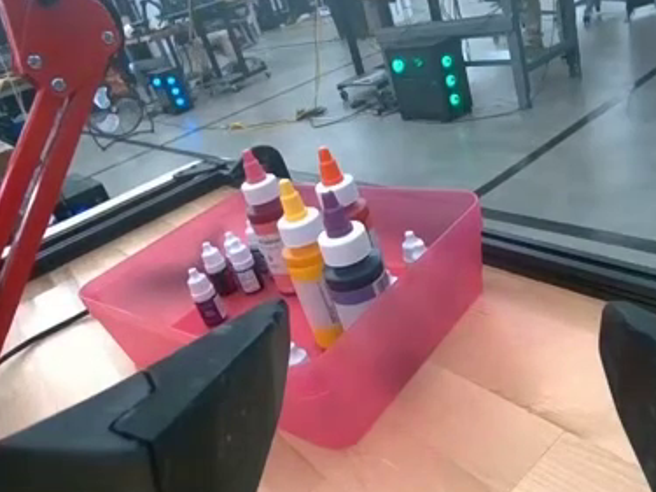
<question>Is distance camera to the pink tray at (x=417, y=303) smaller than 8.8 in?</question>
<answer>no</answer>
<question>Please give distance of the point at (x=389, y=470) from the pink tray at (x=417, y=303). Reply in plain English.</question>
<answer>roughly 3.6 in</answer>
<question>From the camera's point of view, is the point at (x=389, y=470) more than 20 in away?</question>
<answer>no</answer>
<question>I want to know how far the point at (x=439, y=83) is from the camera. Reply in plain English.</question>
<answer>Its depth is about 114.2 in.</answer>
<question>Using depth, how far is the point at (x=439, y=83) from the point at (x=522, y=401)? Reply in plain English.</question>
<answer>Around 110.5 in.</answer>
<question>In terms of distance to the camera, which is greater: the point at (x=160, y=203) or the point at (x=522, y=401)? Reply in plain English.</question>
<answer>The point at (x=160, y=203) is the more distant one.</answer>
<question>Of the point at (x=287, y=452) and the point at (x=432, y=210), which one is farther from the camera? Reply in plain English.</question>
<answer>It's the point at (x=432, y=210).</answer>
